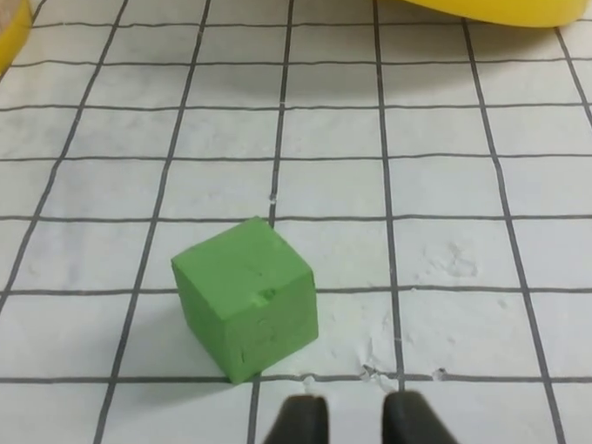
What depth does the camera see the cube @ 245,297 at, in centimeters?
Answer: Roughly 24.4 centimeters from the viewpoint.
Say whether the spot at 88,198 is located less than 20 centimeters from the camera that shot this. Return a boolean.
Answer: False
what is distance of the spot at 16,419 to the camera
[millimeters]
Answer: That's 257 millimeters.
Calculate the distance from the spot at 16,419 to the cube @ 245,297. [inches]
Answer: Estimated: 3.4 inches.
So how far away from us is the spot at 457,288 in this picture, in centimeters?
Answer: Around 29.2 centimeters.
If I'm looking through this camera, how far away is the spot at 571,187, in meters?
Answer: About 0.331 meters from the camera.
